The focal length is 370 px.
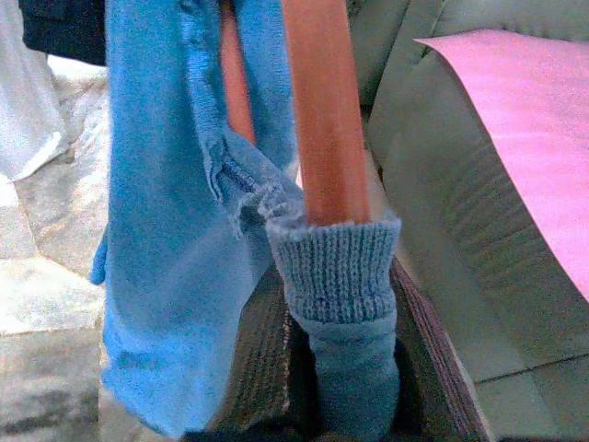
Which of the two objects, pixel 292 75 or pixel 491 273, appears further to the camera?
pixel 491 273

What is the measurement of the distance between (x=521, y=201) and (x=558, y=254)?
0.083m

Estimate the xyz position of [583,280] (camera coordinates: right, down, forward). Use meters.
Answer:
(0.334, 0.070, 0.424)

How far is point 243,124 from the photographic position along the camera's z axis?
0.114 meters

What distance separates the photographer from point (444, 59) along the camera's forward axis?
61.0 cm

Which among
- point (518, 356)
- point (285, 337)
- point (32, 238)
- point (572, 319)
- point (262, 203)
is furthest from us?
point (32, 238)

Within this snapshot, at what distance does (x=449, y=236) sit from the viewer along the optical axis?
0.676 m

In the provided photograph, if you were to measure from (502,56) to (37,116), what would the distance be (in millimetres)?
945

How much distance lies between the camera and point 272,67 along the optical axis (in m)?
0.122

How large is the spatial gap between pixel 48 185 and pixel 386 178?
0.782 meters

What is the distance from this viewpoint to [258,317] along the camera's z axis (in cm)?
6.7

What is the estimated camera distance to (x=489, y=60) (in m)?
0.608

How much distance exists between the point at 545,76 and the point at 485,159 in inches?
8.16

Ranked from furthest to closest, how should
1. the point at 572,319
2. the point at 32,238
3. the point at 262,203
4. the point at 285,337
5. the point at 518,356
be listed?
1. the point at 32,238
2. the point at 518,356
3. the point at 572,319
4. the point at 262,203
5. the point at 285,337

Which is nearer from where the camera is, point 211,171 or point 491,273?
point 211,171

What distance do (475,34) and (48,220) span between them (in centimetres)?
91.3

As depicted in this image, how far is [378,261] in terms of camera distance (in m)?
0.057

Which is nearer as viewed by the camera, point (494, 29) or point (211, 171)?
point (211, 171)

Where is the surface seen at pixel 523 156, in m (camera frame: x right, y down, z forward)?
(0.315, -0.087, 0.505)

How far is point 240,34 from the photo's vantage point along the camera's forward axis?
0.125 m

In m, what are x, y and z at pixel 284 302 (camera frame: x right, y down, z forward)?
(-0.001, 0.015, 0.067)

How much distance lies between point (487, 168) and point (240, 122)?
53.6 cm

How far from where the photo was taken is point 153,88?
12.3 cm
